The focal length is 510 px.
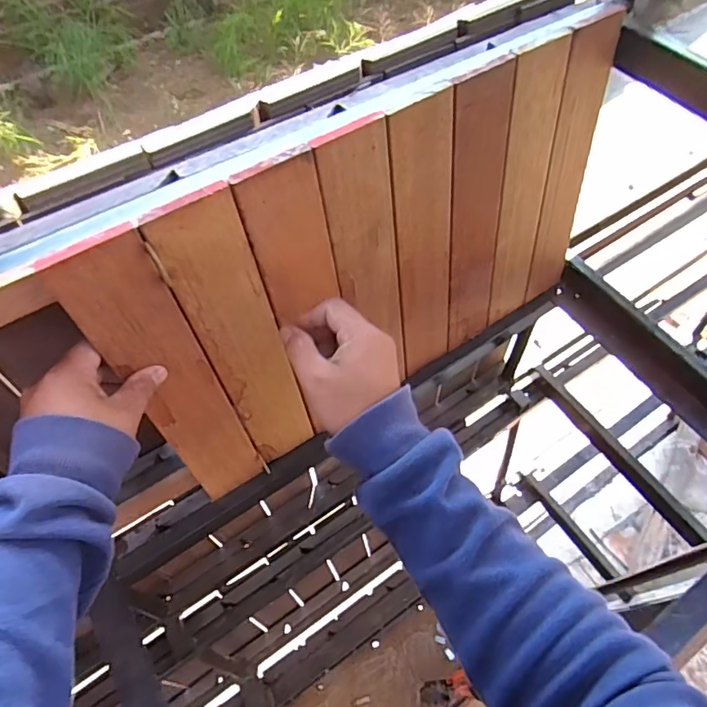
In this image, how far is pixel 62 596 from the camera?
0.965 feet

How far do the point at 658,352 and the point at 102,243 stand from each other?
0.61 m

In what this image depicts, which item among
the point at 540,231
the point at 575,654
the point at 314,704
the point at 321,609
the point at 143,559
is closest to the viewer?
the point at 575,654

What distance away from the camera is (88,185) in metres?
0.38

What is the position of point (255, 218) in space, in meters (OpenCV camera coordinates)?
(-0.072, -0.100, 0.381)

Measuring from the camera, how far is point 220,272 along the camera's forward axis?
0.39m

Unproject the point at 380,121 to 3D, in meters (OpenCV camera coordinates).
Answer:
(0.020, -0.178, 0.393)

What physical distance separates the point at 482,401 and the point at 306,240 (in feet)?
1.83

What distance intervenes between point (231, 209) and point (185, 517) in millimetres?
356

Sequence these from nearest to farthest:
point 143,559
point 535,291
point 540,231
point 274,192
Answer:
point 274,192 → point 143,559 → point 540,231 → point 535,291

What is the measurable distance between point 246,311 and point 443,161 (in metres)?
0.22

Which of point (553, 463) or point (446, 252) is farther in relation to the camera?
point (553, 463)

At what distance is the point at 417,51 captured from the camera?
470 millimetres

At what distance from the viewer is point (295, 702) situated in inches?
45.28

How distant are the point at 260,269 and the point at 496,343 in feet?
1.75

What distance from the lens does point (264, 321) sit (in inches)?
17.73

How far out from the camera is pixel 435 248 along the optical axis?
52.5cm

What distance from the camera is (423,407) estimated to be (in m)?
0.84

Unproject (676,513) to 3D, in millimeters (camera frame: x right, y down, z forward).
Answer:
(468, 233, 747)

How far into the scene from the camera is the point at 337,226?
1.413ft

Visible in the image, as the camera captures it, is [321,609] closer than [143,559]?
No

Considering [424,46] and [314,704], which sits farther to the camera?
[314,704]

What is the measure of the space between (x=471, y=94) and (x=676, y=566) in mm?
722
